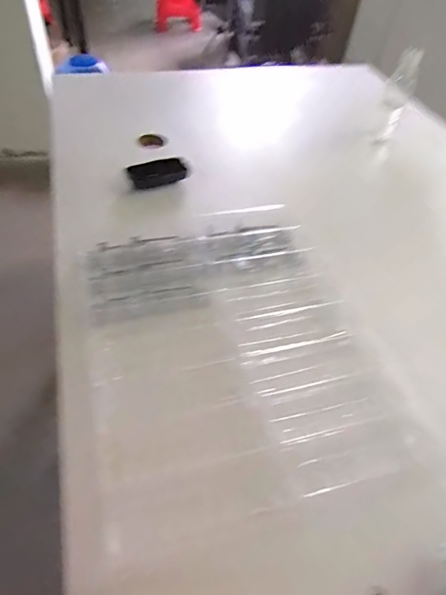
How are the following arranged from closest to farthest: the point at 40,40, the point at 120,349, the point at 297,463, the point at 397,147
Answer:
the point at 297,463, the point at 120,349, the point at 397,147, the point at 40,40

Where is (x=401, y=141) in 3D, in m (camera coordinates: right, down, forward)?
(0.372, -0.325, 0.836)

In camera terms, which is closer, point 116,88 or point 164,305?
point 164,305

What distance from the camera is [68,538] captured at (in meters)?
0.358

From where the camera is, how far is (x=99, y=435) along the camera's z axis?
417 mm

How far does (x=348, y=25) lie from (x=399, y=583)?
238.8cm

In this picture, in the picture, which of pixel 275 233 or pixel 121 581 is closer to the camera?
pixel 121 581

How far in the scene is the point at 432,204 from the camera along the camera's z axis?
0.731 metres

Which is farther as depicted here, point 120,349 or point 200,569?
point 120,349

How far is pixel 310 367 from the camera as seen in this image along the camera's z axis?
0.479 metres

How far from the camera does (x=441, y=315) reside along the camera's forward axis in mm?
589

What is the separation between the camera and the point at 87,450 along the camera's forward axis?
406 mm

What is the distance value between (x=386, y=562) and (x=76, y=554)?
268 millimetres

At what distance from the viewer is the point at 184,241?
0.608 meters

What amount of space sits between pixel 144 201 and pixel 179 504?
18.58 inches

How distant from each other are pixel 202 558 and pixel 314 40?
2.326 meters

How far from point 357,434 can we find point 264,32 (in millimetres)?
2306

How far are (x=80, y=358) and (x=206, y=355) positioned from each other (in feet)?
0.481

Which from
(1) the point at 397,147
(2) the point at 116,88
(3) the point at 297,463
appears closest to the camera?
(3) the point at 297,463

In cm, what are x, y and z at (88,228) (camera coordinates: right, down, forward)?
(-20.1, -10.3, 59.6)

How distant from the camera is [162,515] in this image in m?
0.376

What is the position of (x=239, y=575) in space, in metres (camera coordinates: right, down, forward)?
(0.014, 0.247, 0.356)

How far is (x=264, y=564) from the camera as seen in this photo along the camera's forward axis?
1.175 feet
